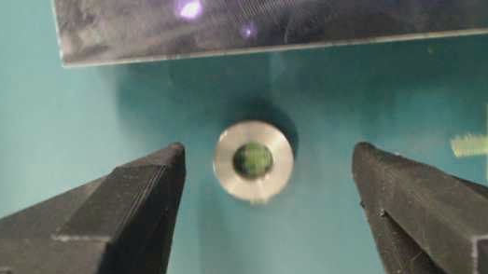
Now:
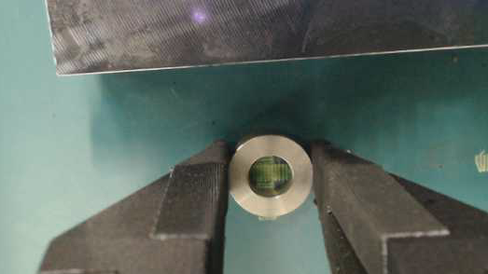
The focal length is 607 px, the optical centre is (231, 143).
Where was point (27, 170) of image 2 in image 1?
[36, 157]
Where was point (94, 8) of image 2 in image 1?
[96, 5]
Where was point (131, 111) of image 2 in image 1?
[131, 101]
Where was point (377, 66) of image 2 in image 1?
[357, 57]
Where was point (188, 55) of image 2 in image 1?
[181, 46]
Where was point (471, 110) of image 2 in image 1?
[446, 97]
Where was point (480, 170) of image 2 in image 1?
[456, 154]
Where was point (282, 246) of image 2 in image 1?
[273, 227]
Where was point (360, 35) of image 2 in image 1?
[337, 26]
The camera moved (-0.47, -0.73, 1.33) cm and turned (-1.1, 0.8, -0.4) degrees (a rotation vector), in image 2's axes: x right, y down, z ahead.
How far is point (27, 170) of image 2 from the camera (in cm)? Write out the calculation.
In image 1: (36, 157)
Lens distortion: small
Without the rotation = (36, 157) rotated by (1.1, -0.8, 0.4) degrees = (27, 144)
Shift in y = 144 - 170 = -26 px
Pixels from centre = 144 - 143 = 1 px
Depth = (focal length * move down - pixels from centre * move ahead) / shift = (607 * (-0.73) - 1 * 1.33) / (-26) = (-443.11 - 1.33) / (-26) = -444.44 / (-26) = 17.1 cm
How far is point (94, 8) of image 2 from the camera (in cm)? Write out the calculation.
In image 1: (96, 5)
Lens distortion: small
Without the rotation = (96, 5) rotated by (1.1, -0.8, 0.4) degrees = (87, -9)
Shift in y = -9 - 8 = -17 px
Pixels from centre = -9 - 143 = -152 px
Depth = (focal length * move down - pixels from centre * move ahead) / shift = (607 * (-0.73) - (-152) * 1.33) / (-17) = (-443.11 - (-202.16)) / (-17) = -240.95 / (-17) = 14.2 cm
